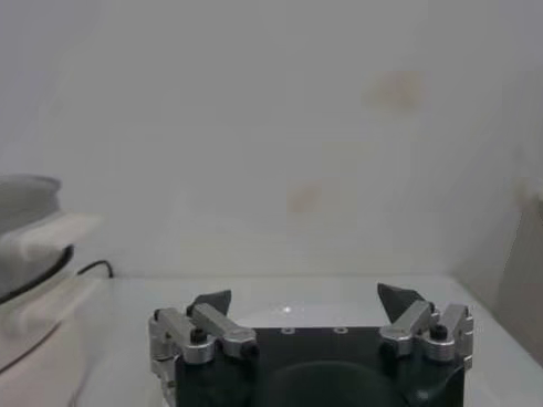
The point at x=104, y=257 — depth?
664 mm.
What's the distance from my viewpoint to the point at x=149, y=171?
626 mm.
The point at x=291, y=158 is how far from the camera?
614 mm.
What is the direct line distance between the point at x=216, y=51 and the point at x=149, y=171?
225 mm.
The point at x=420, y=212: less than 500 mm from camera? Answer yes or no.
No.
